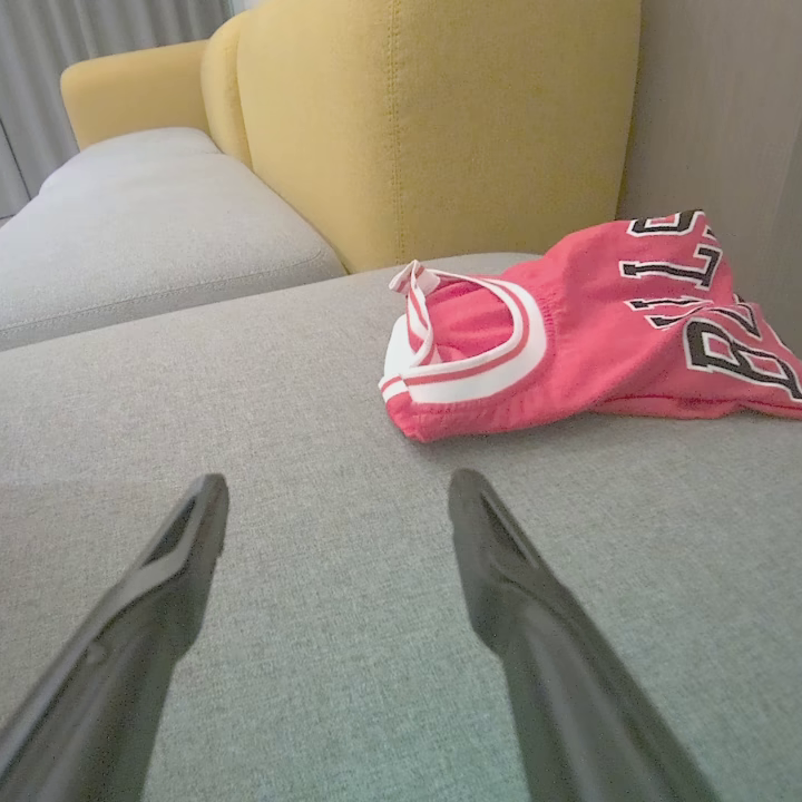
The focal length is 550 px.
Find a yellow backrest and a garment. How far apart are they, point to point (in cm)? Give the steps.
Yellow backrest: at (426, 115), depth ≈ 55.0 cm
Garment: at (614, 330), depth ≈ 27.3 cm
Gap across the image ≈ 28.0 cm
Depth gap = 55.0 - 27.3 = 27.7 cm
Distance = sqrt(gap across the image^2 + depth gap^2) = sqrt(28.0^2 + 27.7^2) = 39.4 cm
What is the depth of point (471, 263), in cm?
49.8
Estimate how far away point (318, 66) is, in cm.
69.4
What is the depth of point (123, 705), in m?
0.07
